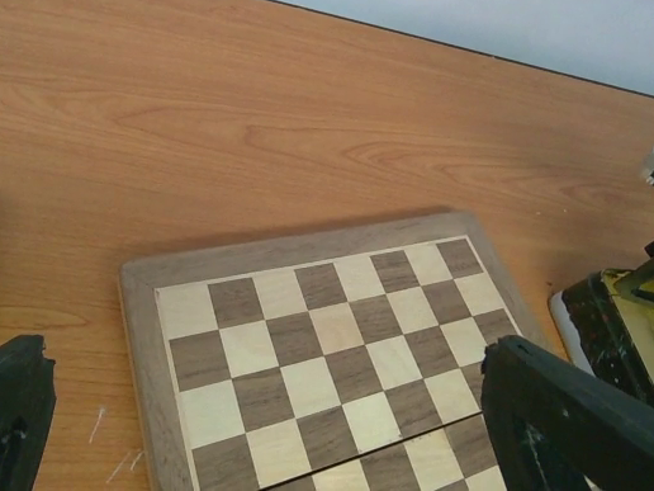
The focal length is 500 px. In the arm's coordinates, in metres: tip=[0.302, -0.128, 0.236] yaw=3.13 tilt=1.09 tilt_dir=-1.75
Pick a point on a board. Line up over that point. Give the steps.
Board: at (314, 358)
Where the gripper would land: (155, 480)
Offset right in the picture ≈ 0.089 m
Offset up in the picture ≈ 0.069 m
Picture right, in the arm's axes = (cos(yaw), sin(yaw)) = (cos(3.13), sin(3.13)) = (-1.000, 0.012)
Picture up, in the arm's axes = (-sin(yaw), cos(yaw)) = (-0.012, -1.000)
Move = offset right · picture right + offset up · picture up = 0.089 · (-1.000, 0.012) + 0.069 · (-0.012, -1.000) = (-0.090, -0.068) m
Target = tip + move = (0.302, -0.128) + (-0.090, -0.068) = (0.212, -0.196) m
Length of the move = √((-0.090)² + (-0.068)²) = 0.113 m
Lined up to begin with (within 0.02 m)? 0.113 ≥ 0.02, so no
